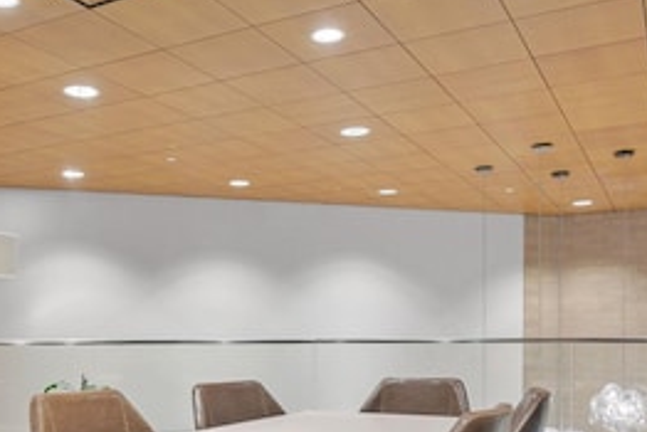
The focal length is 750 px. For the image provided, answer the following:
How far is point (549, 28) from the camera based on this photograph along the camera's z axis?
12.4ft

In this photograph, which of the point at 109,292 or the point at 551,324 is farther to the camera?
the point at 551,324

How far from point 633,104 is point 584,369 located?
1762mm

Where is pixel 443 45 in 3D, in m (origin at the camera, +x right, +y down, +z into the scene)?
(0.58, -0.81, 3.97)

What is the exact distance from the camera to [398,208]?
820 centimetres

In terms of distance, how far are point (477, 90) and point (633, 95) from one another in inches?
36.7

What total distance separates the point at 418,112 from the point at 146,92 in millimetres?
1691

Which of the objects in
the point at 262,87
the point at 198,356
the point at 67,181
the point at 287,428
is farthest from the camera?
the point at 67,181

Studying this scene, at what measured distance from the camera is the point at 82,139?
544 cm

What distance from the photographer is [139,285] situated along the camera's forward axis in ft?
23.3

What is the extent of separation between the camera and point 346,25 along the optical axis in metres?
3.74

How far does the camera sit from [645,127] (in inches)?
214

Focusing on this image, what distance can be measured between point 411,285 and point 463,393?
4.44m

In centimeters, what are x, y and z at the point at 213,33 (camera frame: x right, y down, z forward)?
(-54, -86, 379)

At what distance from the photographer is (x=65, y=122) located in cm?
506

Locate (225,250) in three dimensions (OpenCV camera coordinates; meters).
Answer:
(-0.99, 0.37, 7.54)

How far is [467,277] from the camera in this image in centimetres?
829

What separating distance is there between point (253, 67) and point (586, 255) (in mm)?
5822

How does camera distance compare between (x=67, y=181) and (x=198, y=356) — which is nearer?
(x=198, y=356)

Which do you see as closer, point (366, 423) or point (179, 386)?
point (366, 423)

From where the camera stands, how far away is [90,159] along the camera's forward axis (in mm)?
5957

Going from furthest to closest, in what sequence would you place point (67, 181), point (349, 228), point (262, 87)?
1. point (349, 228)
2. point (67, 181)
3. point (262, 87)

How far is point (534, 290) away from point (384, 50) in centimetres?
531
